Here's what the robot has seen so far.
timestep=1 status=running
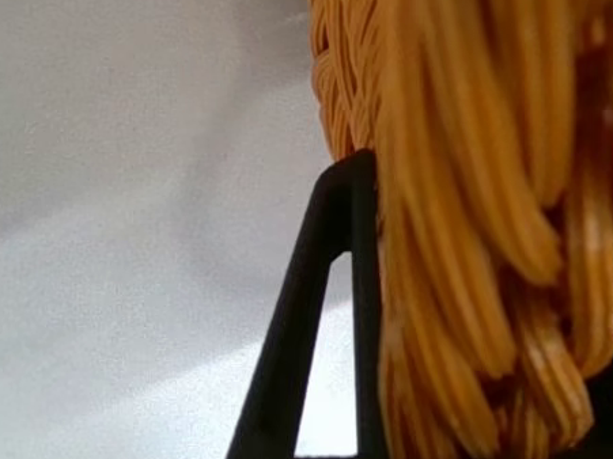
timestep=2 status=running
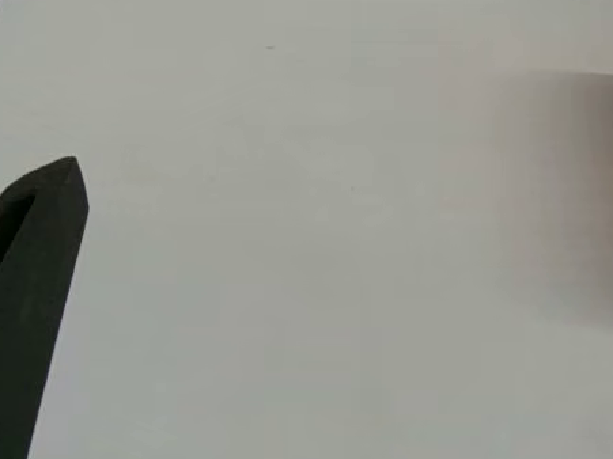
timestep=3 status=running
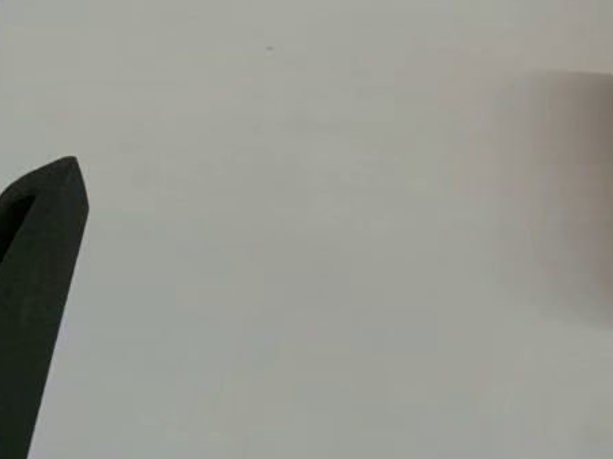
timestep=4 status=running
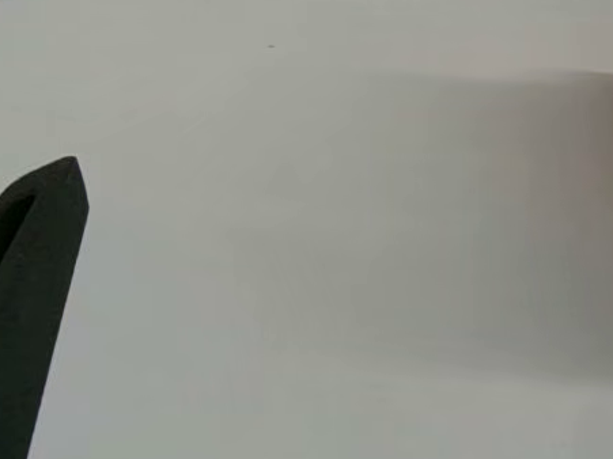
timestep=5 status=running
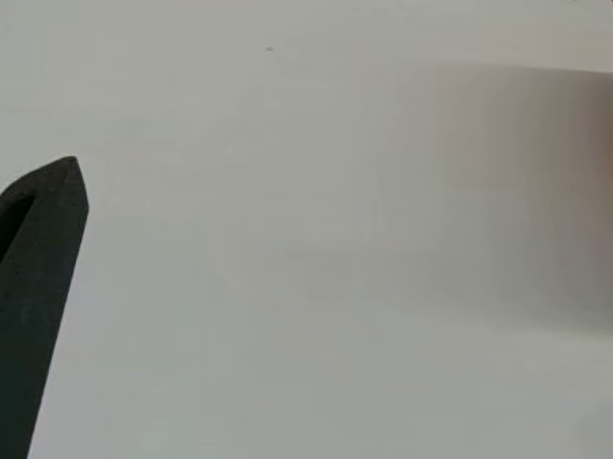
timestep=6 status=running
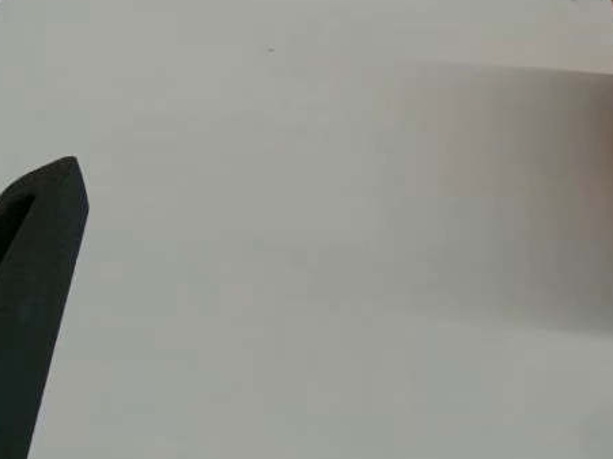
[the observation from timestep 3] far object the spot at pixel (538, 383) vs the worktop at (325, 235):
the worktop at (325, 235)
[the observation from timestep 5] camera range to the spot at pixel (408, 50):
52.3cm
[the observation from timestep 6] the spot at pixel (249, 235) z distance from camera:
40.0cm
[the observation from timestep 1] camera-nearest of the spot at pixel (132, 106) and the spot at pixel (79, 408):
the spot at pixel (132, 106)
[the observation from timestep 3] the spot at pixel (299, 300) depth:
36.9cm
